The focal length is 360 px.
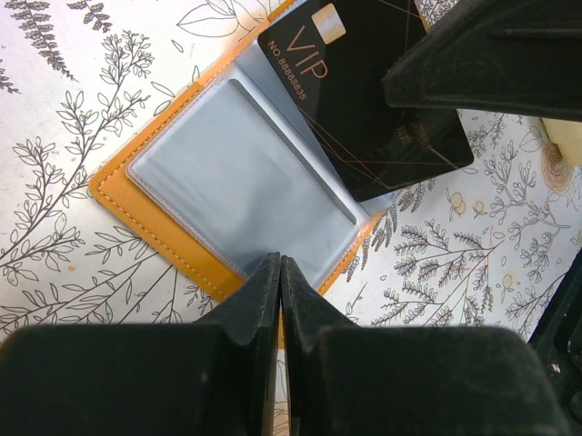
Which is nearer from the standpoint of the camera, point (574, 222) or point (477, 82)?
point (477, 82)

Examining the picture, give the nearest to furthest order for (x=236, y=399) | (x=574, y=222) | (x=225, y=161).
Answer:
(x=236, y=399)
(x=225, y=161)
(x=574, y=222)

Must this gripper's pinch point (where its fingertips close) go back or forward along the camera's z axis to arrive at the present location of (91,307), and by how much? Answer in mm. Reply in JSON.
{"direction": "back", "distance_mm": 21}

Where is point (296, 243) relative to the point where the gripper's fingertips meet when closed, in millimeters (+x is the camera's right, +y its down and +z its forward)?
(7, -8, 7)

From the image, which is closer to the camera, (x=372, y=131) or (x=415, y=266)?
(x=372, y=131)

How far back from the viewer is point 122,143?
5.23 inches

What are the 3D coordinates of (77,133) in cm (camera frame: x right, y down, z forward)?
(-7.4, -3.1, 12.7)

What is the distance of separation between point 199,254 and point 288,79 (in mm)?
80

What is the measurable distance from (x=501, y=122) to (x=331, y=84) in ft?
0.485

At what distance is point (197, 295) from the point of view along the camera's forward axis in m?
0.145

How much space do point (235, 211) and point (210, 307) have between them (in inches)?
1.62

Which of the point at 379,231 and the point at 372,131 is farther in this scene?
the point at 379,231

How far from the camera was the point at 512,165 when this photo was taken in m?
0.231

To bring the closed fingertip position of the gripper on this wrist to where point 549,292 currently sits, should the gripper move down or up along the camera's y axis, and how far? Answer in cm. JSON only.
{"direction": "down", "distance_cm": 3.3}

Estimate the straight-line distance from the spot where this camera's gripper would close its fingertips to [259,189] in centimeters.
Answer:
3.2

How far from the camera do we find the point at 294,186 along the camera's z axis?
0.510 feet

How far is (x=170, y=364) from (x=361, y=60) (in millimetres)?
132

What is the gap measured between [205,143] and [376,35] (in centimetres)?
7.6

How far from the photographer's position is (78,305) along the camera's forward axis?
127 millimetres

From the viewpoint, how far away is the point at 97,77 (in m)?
0.129

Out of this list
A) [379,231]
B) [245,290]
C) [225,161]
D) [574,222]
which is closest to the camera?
[245,290]

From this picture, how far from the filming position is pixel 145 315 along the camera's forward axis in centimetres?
13.6

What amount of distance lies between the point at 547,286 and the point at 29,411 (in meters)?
0.302

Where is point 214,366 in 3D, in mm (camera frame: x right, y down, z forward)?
(-6, 13, 32)

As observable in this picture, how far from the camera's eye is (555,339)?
0.825 feet

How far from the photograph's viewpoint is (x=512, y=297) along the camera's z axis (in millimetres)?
230

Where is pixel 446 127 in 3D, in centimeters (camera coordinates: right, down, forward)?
(6.3, -3.6, 13.6)
